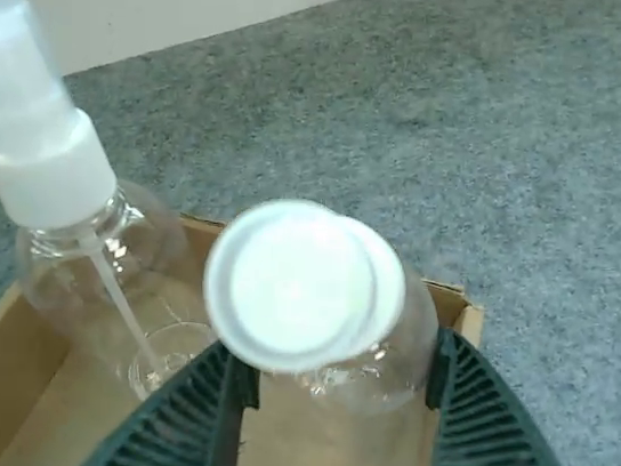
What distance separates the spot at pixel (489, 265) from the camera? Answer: 21.8 centimetres from the camera.
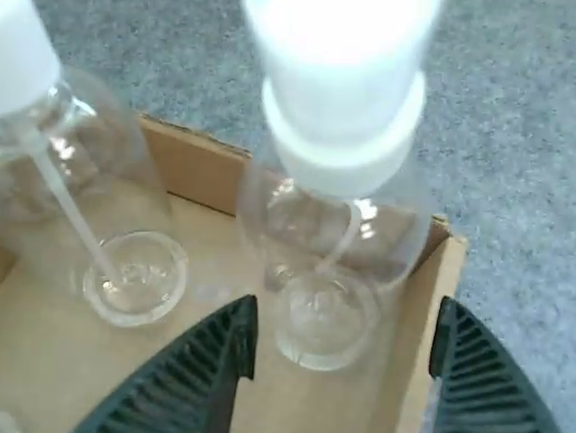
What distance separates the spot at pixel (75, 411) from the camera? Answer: 16.6 centimetres from the camera.
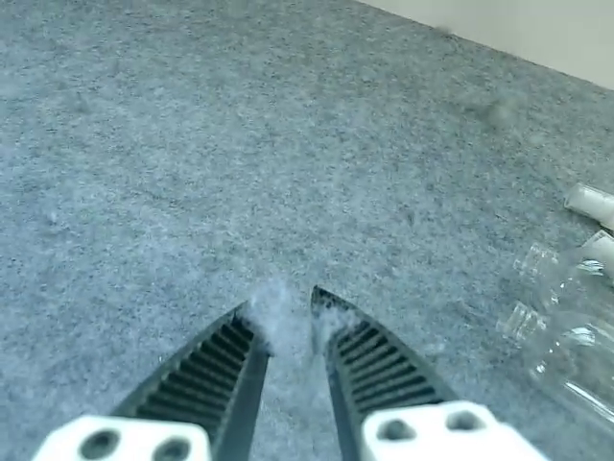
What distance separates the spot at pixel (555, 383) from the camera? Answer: 20.8 centimetres from the camera.
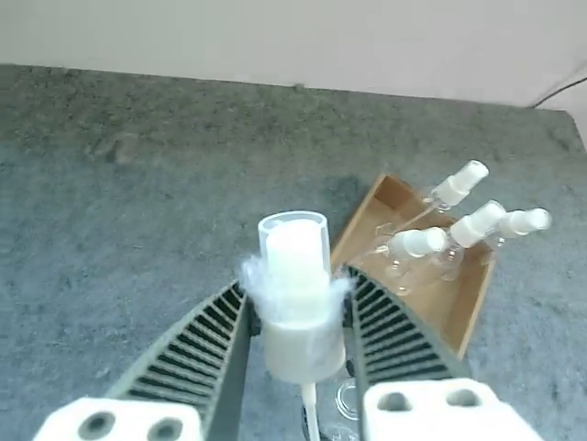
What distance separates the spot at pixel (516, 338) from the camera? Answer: 44.9 centimetres from the camera.
